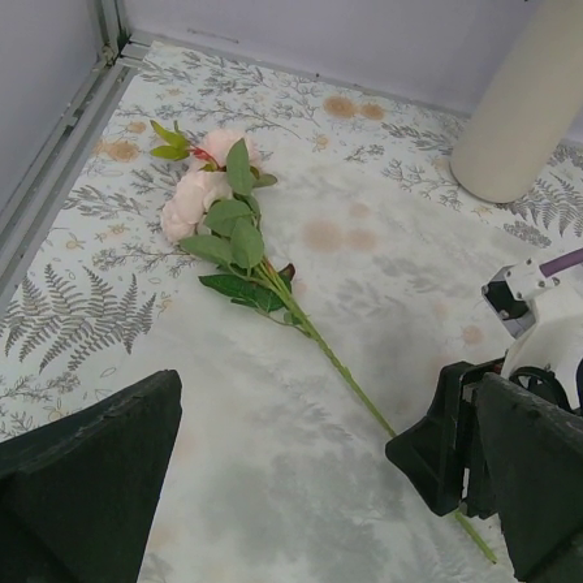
What's the forward offset of the vase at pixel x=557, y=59 from the fingertips along the tool axis?
[A] 24.3 inches
[B] 14.5 inches
Answer:
B
The vase sideways from the fingers: how far?
[A] right: 7.6 inches
[B] left: 7.6 inches
Answer:
A
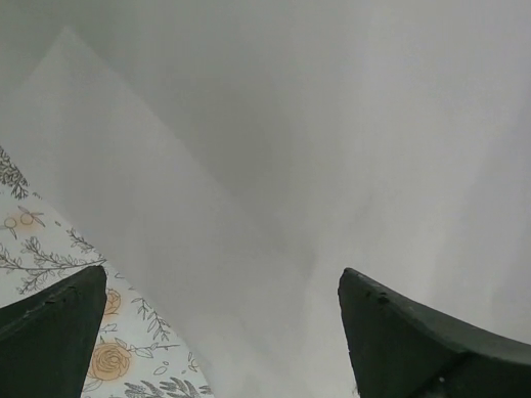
What's the forward offset of the white paper at pixel x=265, y=133 from the fingertips along the tool axis?
[A] 5.2 inches
[B] 11.3 inches
Answer:
A
The white paper at pixel x=265, y=133 sideways from the fingers: how far?
[A] left: 1.1 inches
[B] right: 1.1 inches
Answer:
B
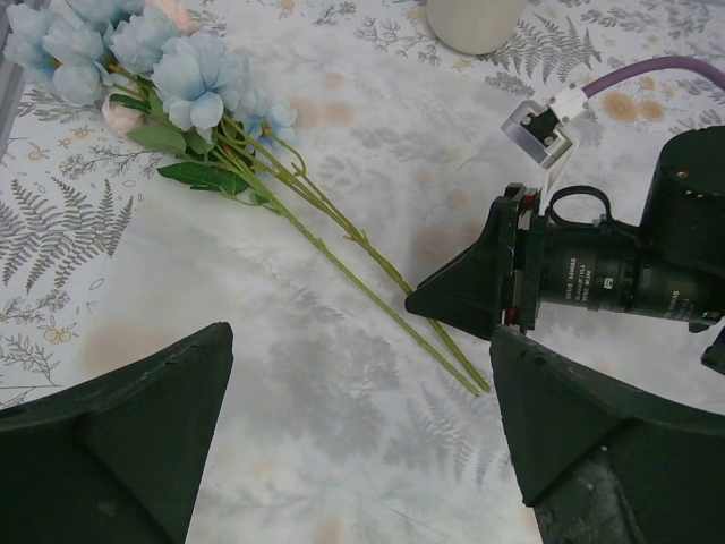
What's the forward offset of the green stem at pixel x=228, y=158 from the fingertips along the tool axis?
[A] 9.2 inches
[B] 5.8 inches
Answer:
A
The green stem at pixel x=228, y=158 sideways from the fingers: how far?
[A] left: 4.5 inches
[B] right: 4.5 inches
Answer:
A
